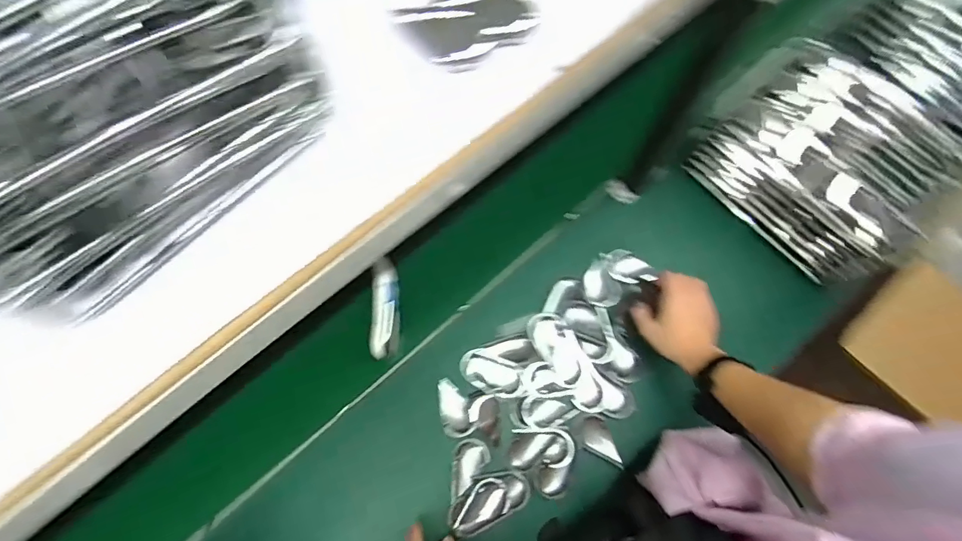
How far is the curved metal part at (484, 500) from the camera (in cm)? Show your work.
Edges: (448, 524), (525, 477)
Actual size ≈ 12.9 cm
Size in the image = √((525 - 448)² + (524 - 477)²) = 90 px
Focal length ≈ 470 px
Distance from the camera = focal length · actual size / size in the image = 470 · 12.9 / 90 = 67.4 cm
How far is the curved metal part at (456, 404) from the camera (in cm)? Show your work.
Edges: (446, 378), (460, 438)
Actual size ≈ 9.4 cm
Size in the image = √((460 - 446)² + (438 - 378)²) = 62 px
Distance from the camera = focal length · actual size / size in the image = 470 · 9.4 / 62 = 71.3 cm
